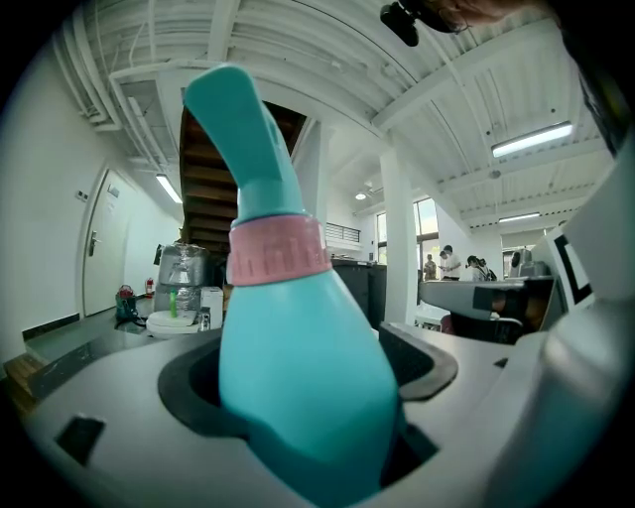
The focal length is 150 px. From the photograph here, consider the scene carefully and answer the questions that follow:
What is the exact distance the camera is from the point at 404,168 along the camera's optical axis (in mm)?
1430

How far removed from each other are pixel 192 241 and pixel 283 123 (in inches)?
88.07

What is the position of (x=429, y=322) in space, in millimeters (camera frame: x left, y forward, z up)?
(-1045, 1150, -656)

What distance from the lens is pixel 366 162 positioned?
4.982m

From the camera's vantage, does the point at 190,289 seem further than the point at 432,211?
No

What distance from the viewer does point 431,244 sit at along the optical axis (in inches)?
203.50

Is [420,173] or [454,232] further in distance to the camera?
[454,232]

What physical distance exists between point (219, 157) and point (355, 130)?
4.923 feet

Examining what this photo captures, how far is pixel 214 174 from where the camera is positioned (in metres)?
1.477

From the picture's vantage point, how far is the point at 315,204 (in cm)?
110.7

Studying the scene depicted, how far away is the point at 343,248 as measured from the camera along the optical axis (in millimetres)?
7407

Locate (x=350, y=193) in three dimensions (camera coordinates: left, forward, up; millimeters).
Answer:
(-1717, 7500, 3149)

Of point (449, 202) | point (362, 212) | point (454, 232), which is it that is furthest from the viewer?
point (362, 212)

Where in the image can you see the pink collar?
(276, 251)

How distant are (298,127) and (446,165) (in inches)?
92.04

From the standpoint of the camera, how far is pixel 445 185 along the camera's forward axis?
2159 millimetres

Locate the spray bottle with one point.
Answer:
[299, 367]

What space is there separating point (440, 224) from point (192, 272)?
6.781m

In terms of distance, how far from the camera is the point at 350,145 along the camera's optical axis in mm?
4110
